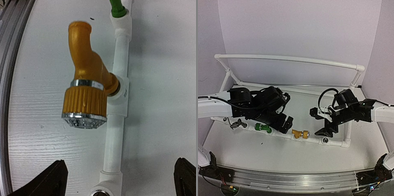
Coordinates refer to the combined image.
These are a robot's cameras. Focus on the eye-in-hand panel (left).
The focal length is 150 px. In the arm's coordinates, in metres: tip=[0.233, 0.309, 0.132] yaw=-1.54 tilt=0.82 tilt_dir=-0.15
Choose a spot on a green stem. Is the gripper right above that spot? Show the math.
Green stem: pixel (114, 1)
Spot straight below the gripper: (106, 155)
Offset right in the image ~ -0.001 m
Offset up in the image ~ 0.228 m
Image right, in the arm's axes = (cos(yaw), sin(yaw)) = (cos(-1.54), sin(-1.54)) = (0.031, -1.000)
Image up, in the arm's axes = (-sin(yaw), cos(yaw)) = (1.000, 0.031)
Move = offset right * image right + offset up * image up = -0.001 * (0.031, -1.000) + 0.228 * (1.000, 0.031) = (0.228, 0.008) m
Target = tip + move = (0.233, 0.309) + (0.228, 0.008) = (0.461, 0.317) m
Distance to move = sqrt(0.228**2 + 0.008**2) = 0.228 m
Lined up (within 0.02 m)? 0.228 >= 0.02, so no
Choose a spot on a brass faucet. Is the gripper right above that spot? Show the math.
Brass faucet: pixel (87, 76)
Spot straight below the gripper: (106, 155)
Offset right in the image ~ -0.028 m
Offset up in the image ~ 0.069 m
Image right, in the arm's axes = (cos(yaw), sin(yaw)) = (cos(-1.54), sin(-1.54)) = (0.031, -1.000)
Image up, in the arm's axes = (-sin(yaw), cos(yaw)) = (1.000, 0.031)
Move = offset right * image right + offset up * image up = -0.028 * (0.031, -1.000) + 0.069 * (1.000, 0.031) = (0.068, 0.030) m
Target = tip + move = (0.233, 0.309) + (0.068, 0.030) = (0.301, 0.339) m
Distance to move = sqrt(0.068**2 + 0.030**2) = 0.074 m
Lined up (within 0.02 m)? 0.074 >= 0.02, so no
